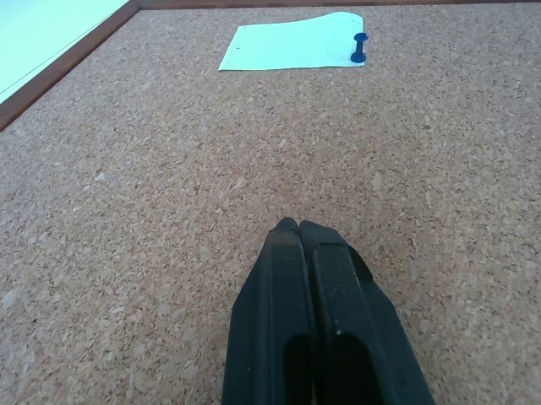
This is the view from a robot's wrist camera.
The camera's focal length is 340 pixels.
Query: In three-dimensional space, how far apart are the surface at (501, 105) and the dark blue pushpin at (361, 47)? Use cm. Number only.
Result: 6.8
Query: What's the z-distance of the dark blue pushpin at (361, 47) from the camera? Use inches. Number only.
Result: 6.3
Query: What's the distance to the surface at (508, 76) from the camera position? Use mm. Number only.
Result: 142
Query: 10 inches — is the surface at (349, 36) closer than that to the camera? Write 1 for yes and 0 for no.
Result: 1
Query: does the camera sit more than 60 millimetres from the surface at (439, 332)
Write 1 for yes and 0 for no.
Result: 1
